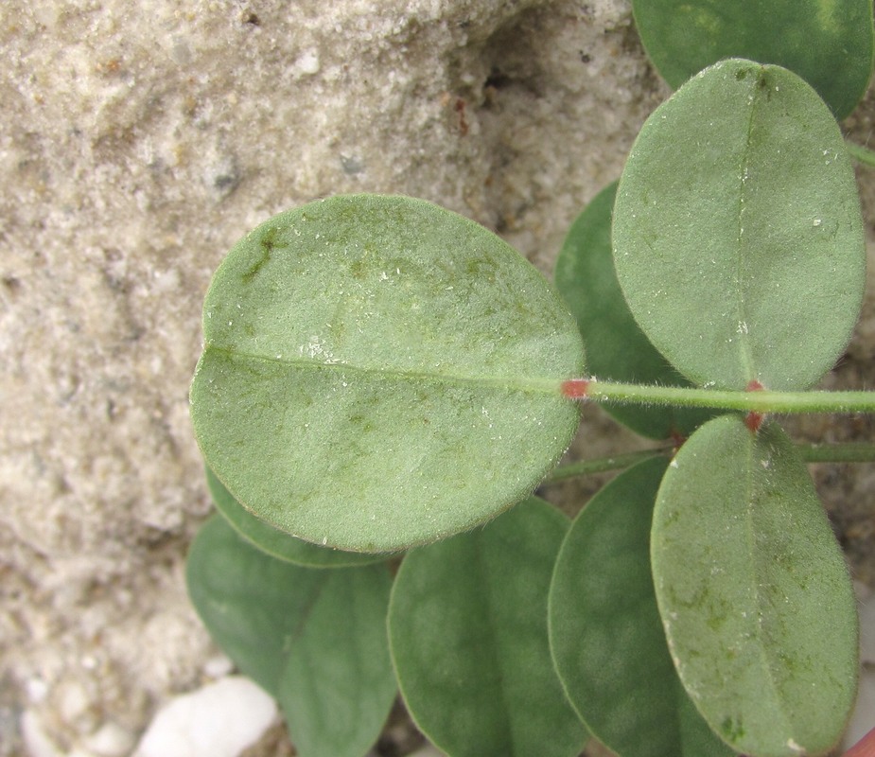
Please tell me the depth of the spot at pixel (345, 91) as seen from the camera. Use meters. 0.076 m
What's the camera's distance to the green stem located at (603, 465), in meters? 0.078 m
How far away does the round green leaflet located at (381, 374) sit from the point where this was shot, in meters? 0.065 m
Based on this photo, what's the distance between the round green leaflet located at (381, 374) and the spot at pixel (345, 91), in meters? 0.019 m
From the camera, how far is the leaf midrib located at (402, 374), in meters? 0.065 m
how far between the reddish stem joint located at (753, 415) and the green stem located at (603, 465)
Use meters. 0.014 m
